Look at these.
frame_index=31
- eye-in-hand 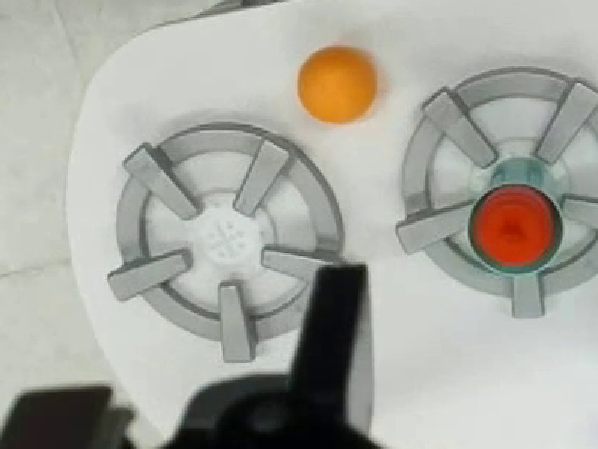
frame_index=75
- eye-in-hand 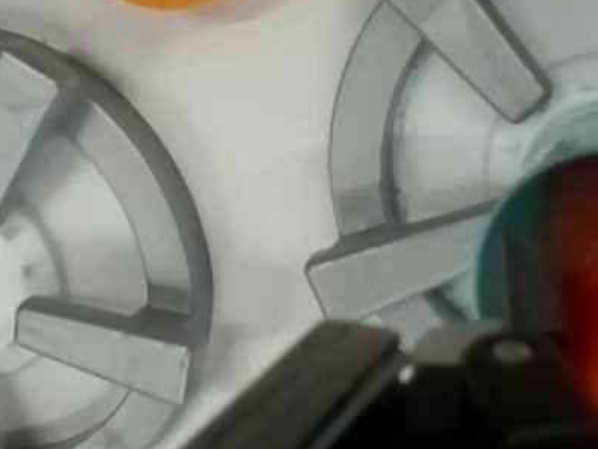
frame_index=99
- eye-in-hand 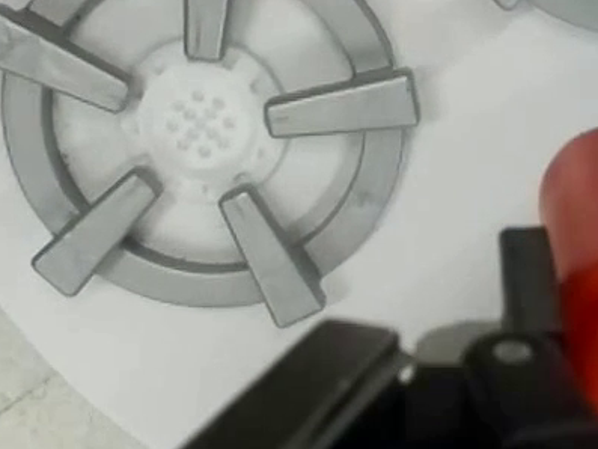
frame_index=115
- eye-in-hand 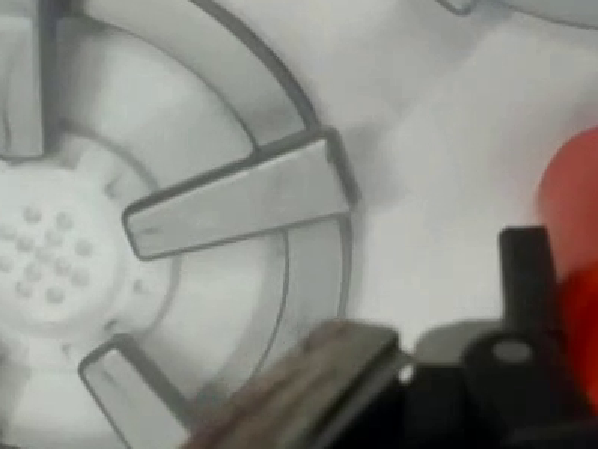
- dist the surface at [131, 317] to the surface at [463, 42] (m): 0.095
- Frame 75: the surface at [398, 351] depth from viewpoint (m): 0.127
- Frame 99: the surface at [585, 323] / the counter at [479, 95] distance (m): 0.220
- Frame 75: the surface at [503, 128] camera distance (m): 0.250
